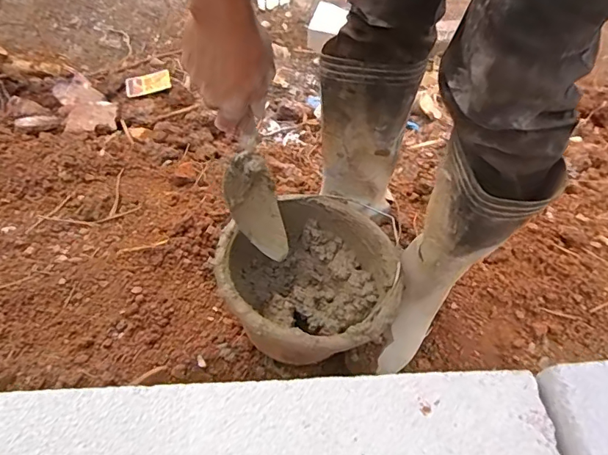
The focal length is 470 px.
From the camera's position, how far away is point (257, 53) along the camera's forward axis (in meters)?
0.462

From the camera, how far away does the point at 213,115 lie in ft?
4.009

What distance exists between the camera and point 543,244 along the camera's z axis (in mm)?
886

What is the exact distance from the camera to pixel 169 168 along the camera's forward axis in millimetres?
1052

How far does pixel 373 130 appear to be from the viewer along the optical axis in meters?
0.720

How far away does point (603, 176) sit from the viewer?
3.386 feet

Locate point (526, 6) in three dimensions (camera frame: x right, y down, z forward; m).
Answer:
(0.173, -0.172, 0.367)

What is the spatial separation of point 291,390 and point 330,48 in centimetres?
56.7

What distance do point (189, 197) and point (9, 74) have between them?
2.346 ft

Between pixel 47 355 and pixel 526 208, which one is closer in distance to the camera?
pixel 526 208

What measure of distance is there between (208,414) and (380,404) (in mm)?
66

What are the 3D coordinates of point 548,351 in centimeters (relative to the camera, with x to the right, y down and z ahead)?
(40.9, 20.8, 78.6)

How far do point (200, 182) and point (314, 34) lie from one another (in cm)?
73.1

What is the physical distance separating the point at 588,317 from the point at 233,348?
2.006ft

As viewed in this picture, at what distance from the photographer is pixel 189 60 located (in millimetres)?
480

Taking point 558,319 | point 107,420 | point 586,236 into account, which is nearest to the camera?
point 107,420

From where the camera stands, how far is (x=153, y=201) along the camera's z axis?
3.166 ft

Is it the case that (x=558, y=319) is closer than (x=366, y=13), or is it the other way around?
(x=366, y=13)

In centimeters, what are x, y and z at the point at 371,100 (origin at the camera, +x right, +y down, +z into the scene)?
(9.9, -18.4, 68.5)

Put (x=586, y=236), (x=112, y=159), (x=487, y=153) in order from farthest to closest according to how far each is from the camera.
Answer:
(x=112, y=159) → (x=586, y=236) → (x=487, y=153)

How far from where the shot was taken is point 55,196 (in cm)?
98.1

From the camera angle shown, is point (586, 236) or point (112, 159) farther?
point (112, 159)

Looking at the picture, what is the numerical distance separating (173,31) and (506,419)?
5.094 ft
